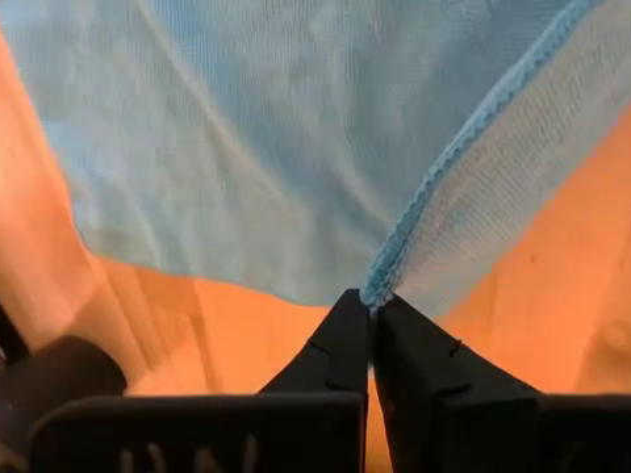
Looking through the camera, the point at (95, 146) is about 25.3 cm away.
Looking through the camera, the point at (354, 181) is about 20.2 cm away.
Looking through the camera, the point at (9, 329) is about 42.0 cm away.
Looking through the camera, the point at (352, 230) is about 21.7 cm away.
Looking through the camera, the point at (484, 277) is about 20.1 cm away.
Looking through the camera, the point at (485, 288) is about 20.5 cm away.
